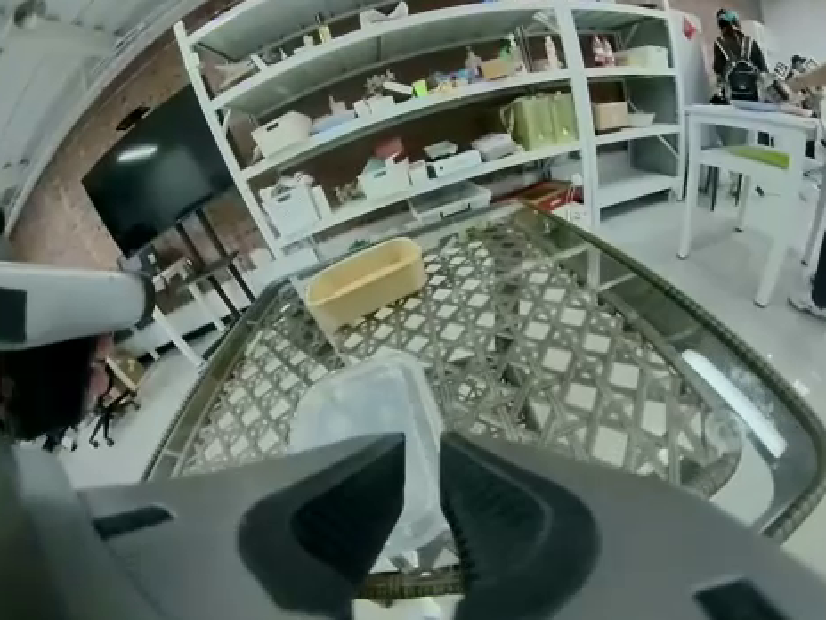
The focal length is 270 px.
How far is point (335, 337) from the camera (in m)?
0.354
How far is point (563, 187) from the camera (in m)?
1.677
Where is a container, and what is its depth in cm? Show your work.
Position in the image: (385, 273)
Edges: (310, 307), (420, 256)
Span in pixels = √((420 − 310)² + (307 − 256)²) = 121 px
True span ≈ 15.5 cm
Depth = focal length × true span ÷ span in pixels = 270 × 15.5 ÷ 121 = 34.6 cm
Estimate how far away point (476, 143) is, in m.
1.483
